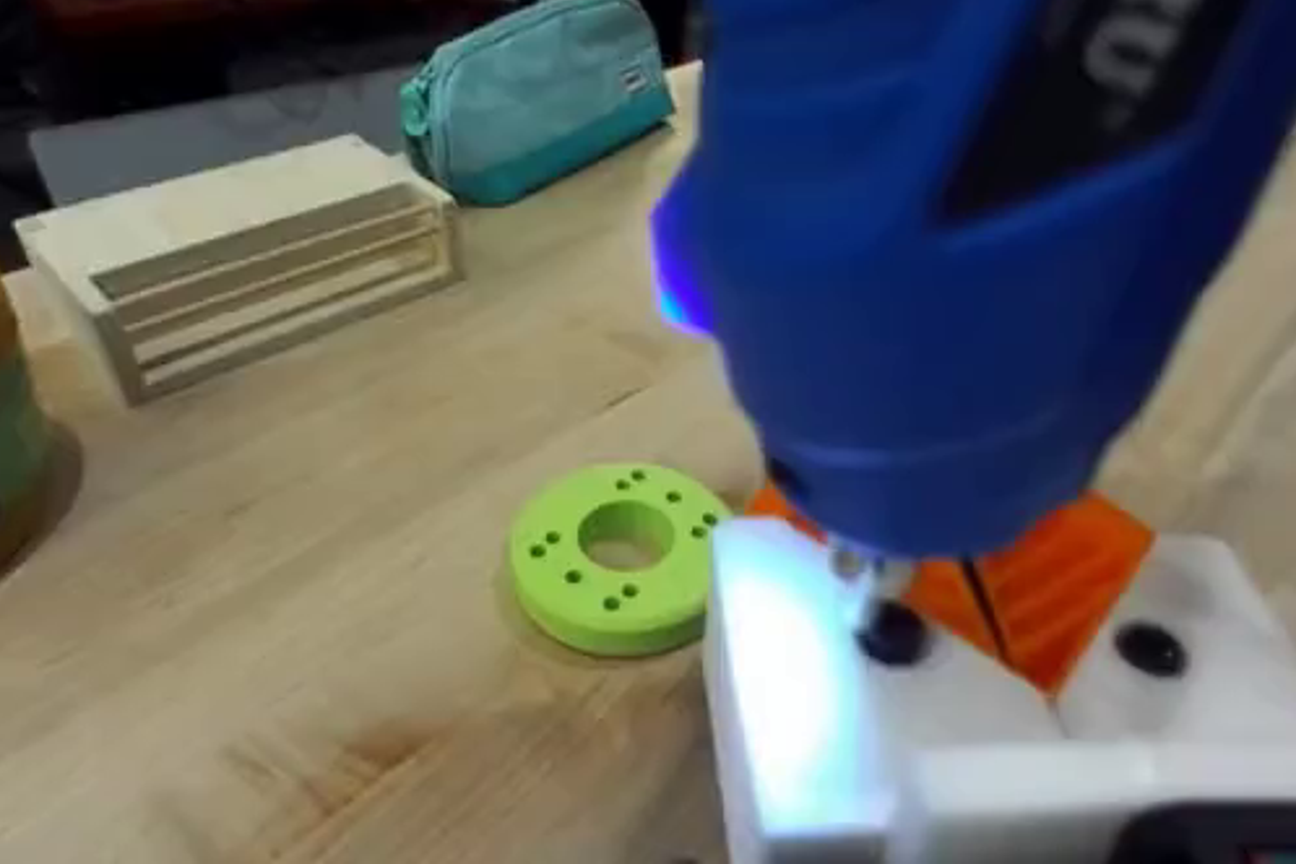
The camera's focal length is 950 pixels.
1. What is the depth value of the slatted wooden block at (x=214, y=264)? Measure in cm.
Maybe 47.0 cm.
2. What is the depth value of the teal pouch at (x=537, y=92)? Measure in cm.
Maybe 62.8 cm.
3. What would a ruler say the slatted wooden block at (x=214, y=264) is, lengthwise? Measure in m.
Roughly 0.185 m at its longest.
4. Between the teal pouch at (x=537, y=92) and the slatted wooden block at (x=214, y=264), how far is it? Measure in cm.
~24.9 cm
